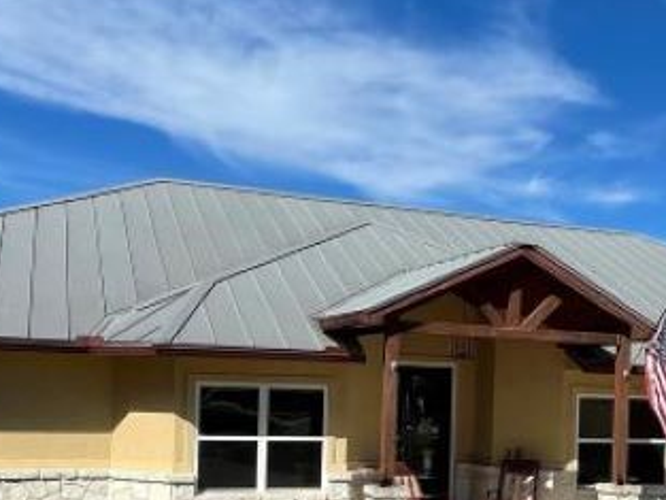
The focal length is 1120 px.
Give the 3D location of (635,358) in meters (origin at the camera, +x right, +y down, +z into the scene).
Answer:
(4.77, 1.71, 17.06)

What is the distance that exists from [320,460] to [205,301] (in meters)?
2.78

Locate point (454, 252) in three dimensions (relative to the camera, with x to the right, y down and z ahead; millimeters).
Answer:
(2236, 53, 20201)

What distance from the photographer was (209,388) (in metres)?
15.7

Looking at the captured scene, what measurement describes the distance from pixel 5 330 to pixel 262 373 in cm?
338

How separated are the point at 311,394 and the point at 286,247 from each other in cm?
398

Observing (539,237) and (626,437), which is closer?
(626,437)

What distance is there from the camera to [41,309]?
1609cm

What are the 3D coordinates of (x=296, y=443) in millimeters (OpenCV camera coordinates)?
(-481, 2774, 15967)

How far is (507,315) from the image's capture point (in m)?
15.2

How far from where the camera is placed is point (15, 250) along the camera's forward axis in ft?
57.6

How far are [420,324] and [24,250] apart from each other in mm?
6274

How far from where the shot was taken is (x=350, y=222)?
20.9 m

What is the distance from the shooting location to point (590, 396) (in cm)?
1742

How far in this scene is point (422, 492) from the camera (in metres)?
17.2

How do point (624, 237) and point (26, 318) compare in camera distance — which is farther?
point (624, 237)

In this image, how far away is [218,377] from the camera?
15.7 m

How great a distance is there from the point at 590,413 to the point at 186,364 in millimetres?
6472

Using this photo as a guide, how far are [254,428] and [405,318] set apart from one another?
9.00 feet

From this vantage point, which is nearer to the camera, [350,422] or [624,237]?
[350,422]

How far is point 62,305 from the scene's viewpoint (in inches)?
642
